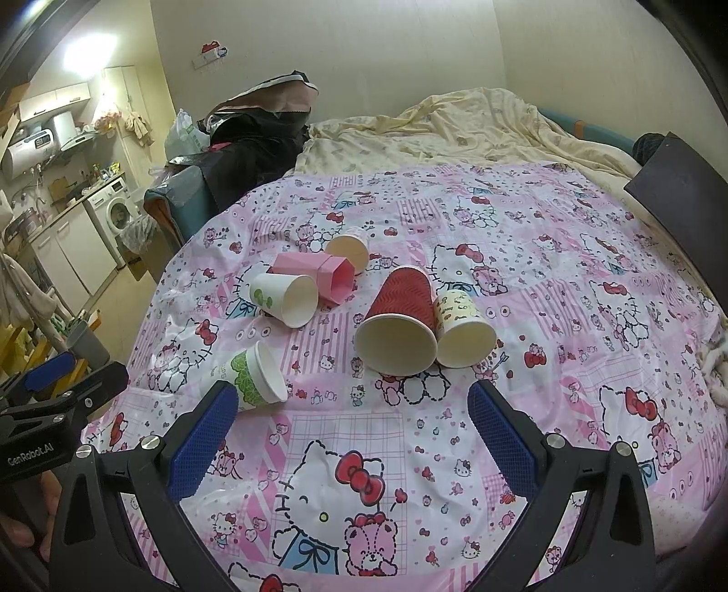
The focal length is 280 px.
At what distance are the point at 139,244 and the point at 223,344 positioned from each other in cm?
65.4

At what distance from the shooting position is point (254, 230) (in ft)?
1.937

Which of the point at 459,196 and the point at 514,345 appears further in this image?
the point at 459,196

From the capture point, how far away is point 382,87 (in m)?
1.261

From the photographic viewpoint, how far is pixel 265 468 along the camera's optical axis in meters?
0.237

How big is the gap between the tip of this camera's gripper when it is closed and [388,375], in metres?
0.188

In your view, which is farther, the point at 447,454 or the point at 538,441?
the point at 447,454

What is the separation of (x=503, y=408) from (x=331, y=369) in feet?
0.820

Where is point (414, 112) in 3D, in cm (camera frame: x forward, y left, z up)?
(116.2, -31.4, 96.5)

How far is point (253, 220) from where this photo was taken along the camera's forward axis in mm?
606

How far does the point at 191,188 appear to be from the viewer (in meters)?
0.551

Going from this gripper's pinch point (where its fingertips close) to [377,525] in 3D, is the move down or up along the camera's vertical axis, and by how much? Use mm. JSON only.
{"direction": "down", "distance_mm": 151}

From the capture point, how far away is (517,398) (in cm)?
24.7

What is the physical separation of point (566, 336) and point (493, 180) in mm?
558

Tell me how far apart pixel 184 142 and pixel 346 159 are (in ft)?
2.321

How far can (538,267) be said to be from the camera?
368 mm

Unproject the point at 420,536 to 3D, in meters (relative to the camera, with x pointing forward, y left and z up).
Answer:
(0.165, -0.056, -0.190)

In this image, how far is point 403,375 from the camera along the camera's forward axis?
0.303 metres

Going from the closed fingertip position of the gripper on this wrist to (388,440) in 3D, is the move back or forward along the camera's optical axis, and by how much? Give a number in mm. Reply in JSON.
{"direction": "forward", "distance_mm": 118}

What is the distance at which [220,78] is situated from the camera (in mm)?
1127

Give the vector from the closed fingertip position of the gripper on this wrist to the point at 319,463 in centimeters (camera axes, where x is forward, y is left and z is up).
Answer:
(10.6, 3.2, -11.7)

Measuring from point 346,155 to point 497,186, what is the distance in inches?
25.96

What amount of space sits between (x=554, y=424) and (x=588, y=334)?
0.138 metres

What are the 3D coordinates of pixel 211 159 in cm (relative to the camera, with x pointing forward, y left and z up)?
(66.3, 40.9, 41.6)

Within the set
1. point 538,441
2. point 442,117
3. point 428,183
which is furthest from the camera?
point 442,117

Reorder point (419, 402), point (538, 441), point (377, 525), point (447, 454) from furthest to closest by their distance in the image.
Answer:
1. point (419, 402)
2. point (447, 454)
3. point (377, 525)
4. point (538, 441)

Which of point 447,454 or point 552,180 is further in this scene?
point 552,180
